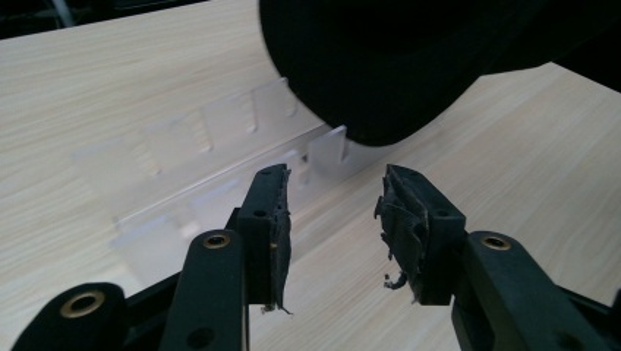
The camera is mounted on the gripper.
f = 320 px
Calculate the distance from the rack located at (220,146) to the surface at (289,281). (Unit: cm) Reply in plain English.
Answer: Going straight from the rack located at (220,146) to the surface at (289,281) covers 10.8 centimeters.
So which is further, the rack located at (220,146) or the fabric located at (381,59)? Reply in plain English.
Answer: Of the pair the rack located at (220,146) and the fabric located at (381,59), the one farther out is the rack.
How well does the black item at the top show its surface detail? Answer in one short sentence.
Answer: It is so dark that little surface detail shows.
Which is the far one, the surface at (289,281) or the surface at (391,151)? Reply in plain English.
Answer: Between the surface at (289,281) and the surface at (391,151), the one lying at greater depth is the surface at (391,151).
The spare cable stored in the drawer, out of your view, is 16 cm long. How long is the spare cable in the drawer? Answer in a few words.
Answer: 16 cm long
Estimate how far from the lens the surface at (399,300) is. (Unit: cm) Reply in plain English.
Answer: The camera sees the surface at (399,300) at a depth of 20.5 centimeters.
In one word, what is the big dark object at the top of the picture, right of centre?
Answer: Hat
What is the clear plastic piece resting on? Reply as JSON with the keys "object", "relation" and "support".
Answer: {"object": "clear plastic piece", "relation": "on", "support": "table"}
